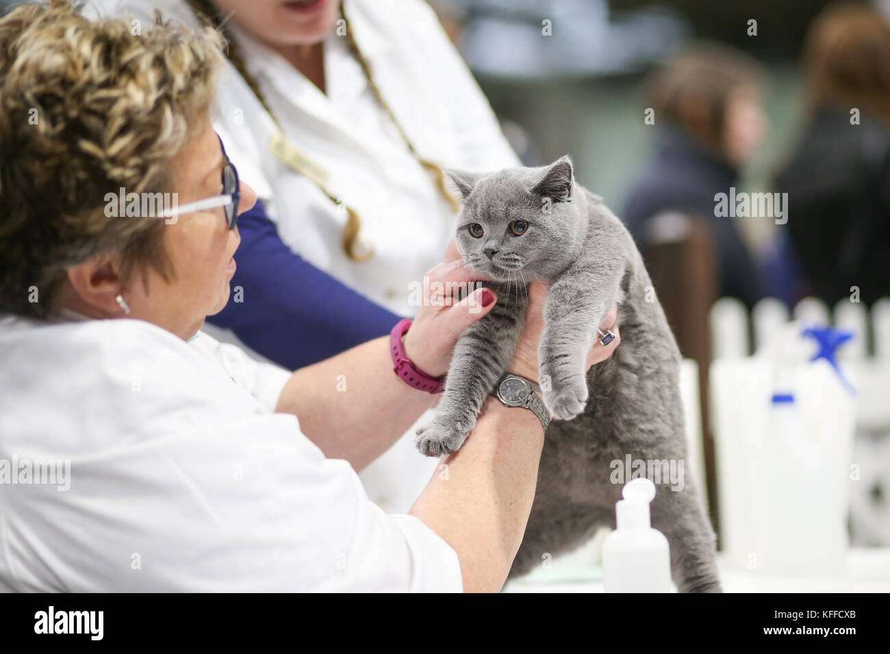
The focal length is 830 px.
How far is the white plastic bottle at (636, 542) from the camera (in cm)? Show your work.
Edge pixels: (633, 479), (639, 592)
Physical span ≈ 11.6 cm
Apparent span = √((639 − 633)² + (592 − 479)²) = 113 px
Depth = focal length × physical span ÷ apparent span = 830 × 11.6 ÷ 113 = 85.2 cm
